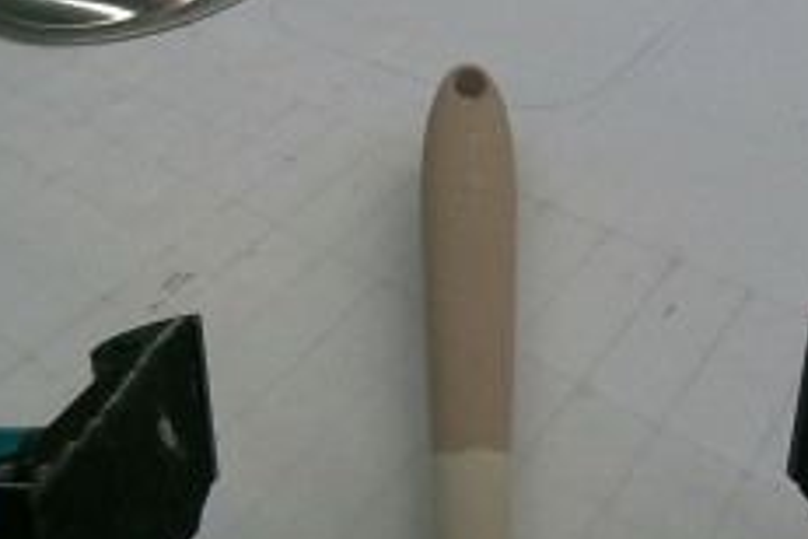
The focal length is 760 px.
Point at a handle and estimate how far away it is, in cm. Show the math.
Location: (473, 344)
Edges: (431, 406), (512, 406)
Size in pixels = 512 - 431 = 81 px
Real size ≈ 1.7 cm
Depth = focal length * real size / size in pixels = 760 * 1.7 / 81 = 16.0 cm
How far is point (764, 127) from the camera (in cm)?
22.7
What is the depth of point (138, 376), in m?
0.08
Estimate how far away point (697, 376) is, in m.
0.17
